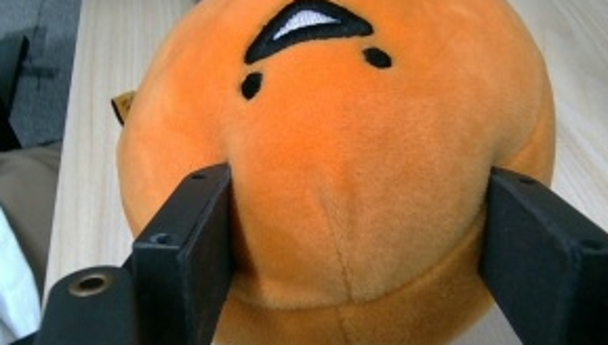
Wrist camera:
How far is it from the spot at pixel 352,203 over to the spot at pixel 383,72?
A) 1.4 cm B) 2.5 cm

B) 2.5 cm

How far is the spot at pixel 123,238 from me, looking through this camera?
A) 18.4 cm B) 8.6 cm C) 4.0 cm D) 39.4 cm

A) 18.4 cm

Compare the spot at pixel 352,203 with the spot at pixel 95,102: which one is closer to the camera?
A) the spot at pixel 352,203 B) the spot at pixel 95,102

A) the spot at pixel 352,203

